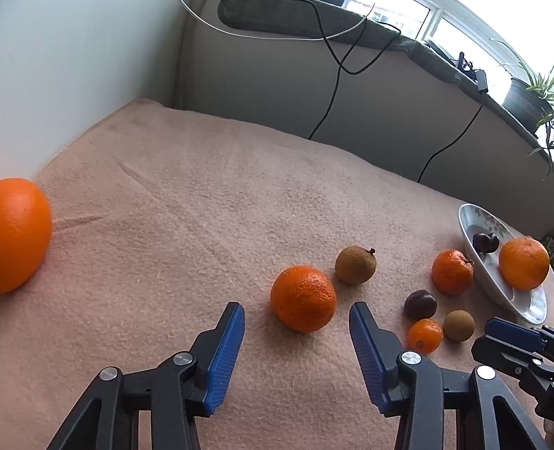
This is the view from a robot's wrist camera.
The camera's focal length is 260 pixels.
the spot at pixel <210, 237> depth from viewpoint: 17.2 centimetres
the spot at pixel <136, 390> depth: 6.3 centimetres
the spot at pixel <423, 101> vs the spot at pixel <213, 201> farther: the spot at pixel <423, 101>
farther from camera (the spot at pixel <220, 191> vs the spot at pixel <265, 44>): the spot at pixel <265, 44>
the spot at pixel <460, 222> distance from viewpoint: 22.6 centimetres
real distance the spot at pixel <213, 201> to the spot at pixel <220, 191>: 1.3 centimetres
